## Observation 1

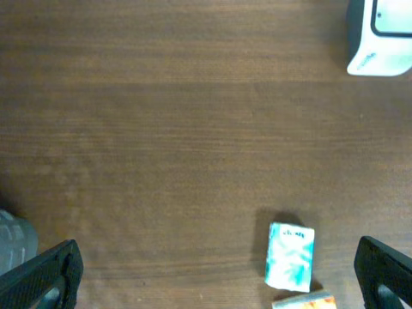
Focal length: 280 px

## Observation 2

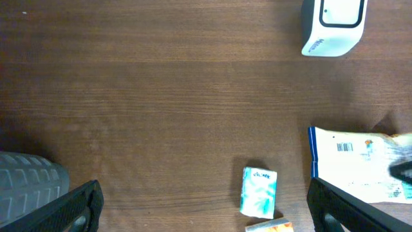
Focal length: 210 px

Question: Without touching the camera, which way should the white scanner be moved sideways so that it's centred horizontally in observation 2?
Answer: left

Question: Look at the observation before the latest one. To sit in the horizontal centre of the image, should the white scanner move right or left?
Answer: left

